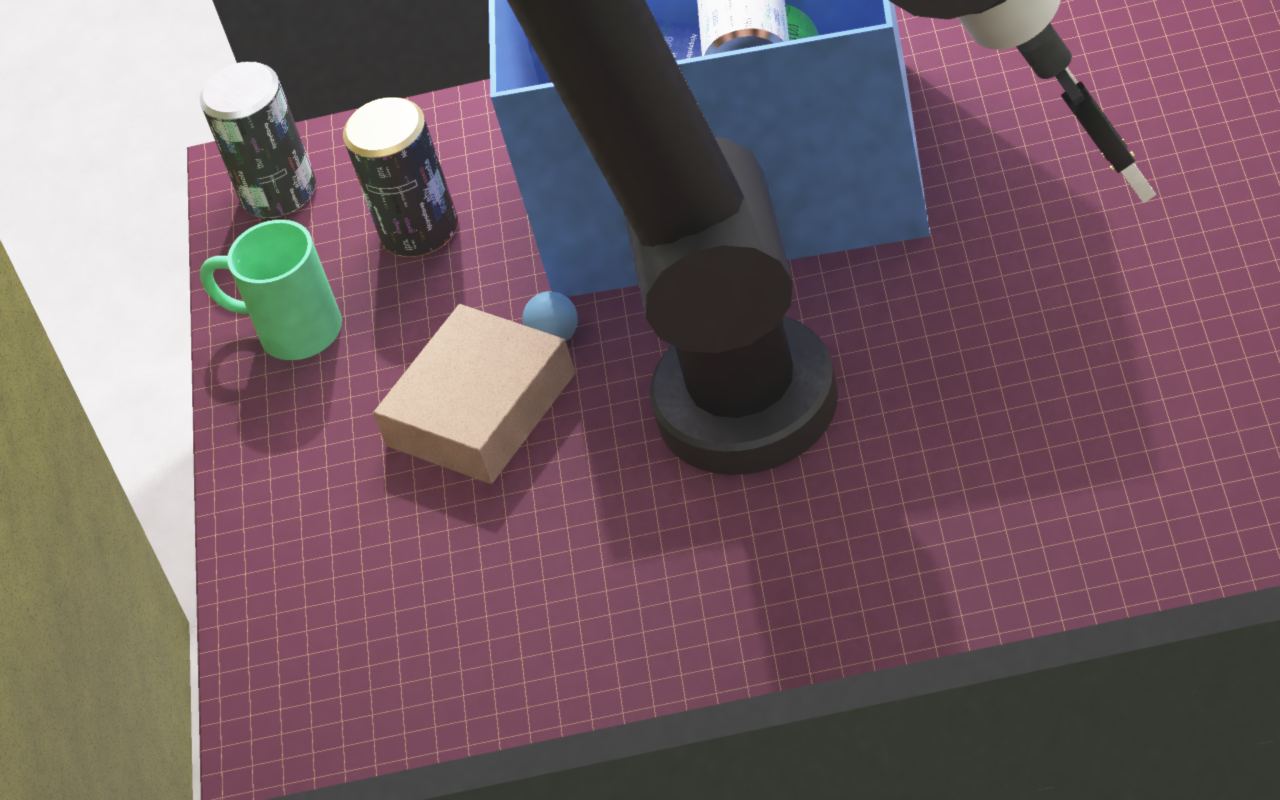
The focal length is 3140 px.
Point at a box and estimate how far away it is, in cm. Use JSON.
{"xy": [475, 393], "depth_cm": 237.4}
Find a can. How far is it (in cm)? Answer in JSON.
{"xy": [401, 177], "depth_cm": 247.4}
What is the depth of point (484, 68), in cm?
312.9
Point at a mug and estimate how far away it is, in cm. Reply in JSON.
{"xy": [279, 289], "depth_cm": 243.4}
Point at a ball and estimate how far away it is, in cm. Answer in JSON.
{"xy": [551, 314], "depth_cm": 241.7}
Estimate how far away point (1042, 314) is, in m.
2.371
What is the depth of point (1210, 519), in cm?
221.2
